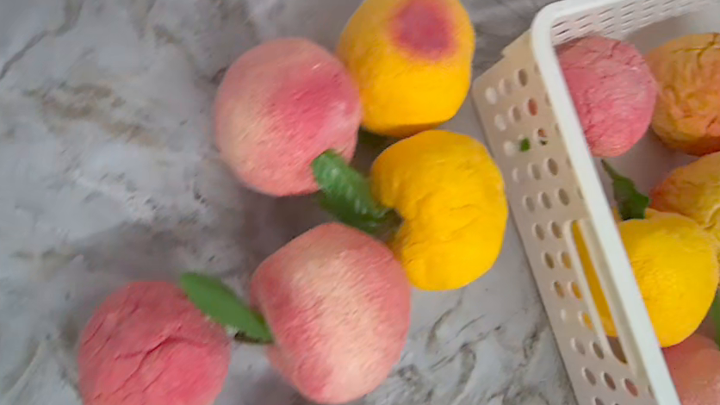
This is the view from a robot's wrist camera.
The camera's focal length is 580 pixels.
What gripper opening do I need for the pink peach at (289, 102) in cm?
7 cm
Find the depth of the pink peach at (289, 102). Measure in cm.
25 cm
